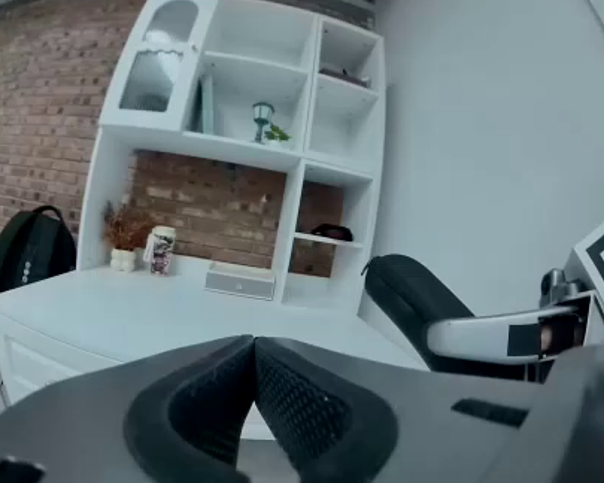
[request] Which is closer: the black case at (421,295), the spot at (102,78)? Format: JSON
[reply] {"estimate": "black case at (421,295)"}
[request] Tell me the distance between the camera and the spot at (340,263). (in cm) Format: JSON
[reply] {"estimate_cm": 94.6}
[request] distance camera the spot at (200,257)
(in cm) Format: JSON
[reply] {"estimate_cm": 93.1}
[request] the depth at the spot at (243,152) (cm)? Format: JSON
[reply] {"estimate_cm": 73.2}
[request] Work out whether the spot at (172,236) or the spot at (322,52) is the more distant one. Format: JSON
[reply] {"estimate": "spot at (322,52)"}
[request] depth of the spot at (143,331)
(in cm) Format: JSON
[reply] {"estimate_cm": 37.4}
